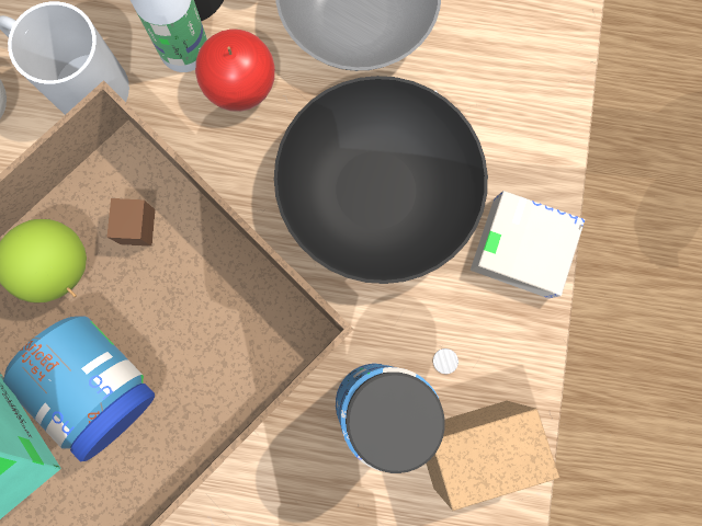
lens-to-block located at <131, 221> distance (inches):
21
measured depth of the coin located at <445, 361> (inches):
23
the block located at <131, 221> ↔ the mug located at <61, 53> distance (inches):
7
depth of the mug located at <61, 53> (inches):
23
